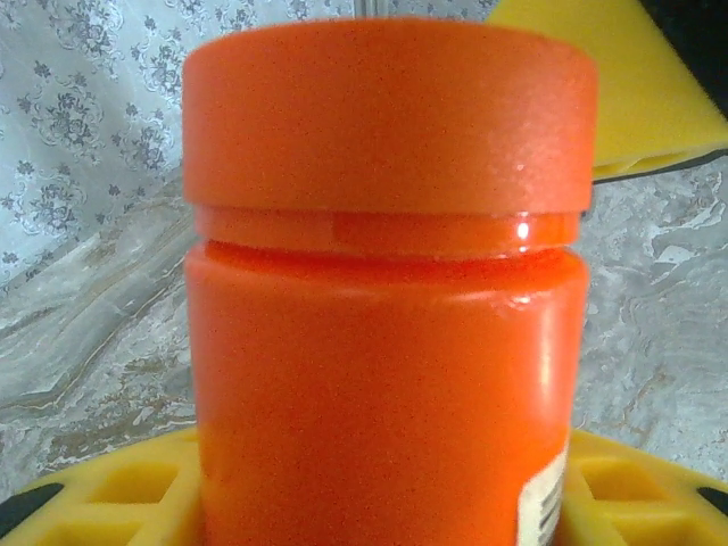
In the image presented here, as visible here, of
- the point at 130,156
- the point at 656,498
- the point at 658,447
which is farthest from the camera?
the point at 130,156

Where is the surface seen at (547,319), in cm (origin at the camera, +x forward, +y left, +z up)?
(5.1, -2.0, -0.5)

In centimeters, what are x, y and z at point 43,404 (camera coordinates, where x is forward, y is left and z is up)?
(33.1, 24.4, -9.8)

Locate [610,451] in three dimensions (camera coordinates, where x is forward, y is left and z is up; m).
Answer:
(0.071, -0.039, -0.028)

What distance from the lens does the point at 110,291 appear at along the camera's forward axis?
0.403 m

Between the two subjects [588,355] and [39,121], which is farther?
[39,121]

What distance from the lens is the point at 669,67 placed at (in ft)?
0.292

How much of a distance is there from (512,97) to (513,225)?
0.53 inches

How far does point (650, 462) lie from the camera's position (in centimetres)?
6.8

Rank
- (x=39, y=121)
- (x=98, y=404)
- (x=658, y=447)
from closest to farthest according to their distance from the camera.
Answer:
(x=658, y=447), (x=98, y=404), (x=39, y=121)

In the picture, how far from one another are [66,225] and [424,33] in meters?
0.514

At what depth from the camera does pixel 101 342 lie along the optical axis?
1.199 feet

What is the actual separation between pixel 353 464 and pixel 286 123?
38mm

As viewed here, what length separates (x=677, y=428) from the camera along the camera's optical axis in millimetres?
297

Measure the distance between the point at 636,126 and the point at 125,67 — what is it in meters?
0.495

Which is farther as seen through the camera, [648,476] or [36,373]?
[36,373]

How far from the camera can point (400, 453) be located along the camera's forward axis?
0.050 meters

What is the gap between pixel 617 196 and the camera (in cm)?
45.6

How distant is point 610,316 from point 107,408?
39.5 cm

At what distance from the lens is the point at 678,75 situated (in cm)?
8.9

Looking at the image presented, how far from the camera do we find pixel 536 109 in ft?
0.155

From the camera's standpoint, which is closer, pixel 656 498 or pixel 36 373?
pixel 656 498

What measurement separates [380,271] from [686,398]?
35.4cm
